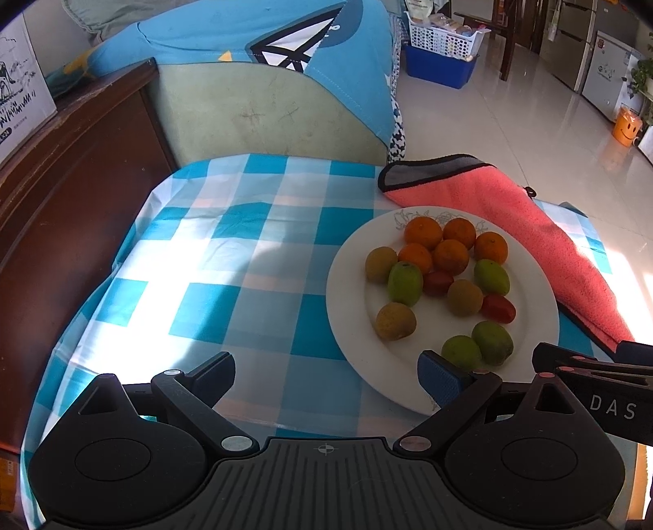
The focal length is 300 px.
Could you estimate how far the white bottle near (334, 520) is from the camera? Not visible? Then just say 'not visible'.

not visible

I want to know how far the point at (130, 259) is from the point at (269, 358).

0.218 m.

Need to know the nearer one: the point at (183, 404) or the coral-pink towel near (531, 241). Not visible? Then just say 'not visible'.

The point at (183, 404).

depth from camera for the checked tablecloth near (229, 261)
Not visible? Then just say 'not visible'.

0.283 m.

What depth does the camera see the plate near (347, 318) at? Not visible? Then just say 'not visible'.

0.226 m.

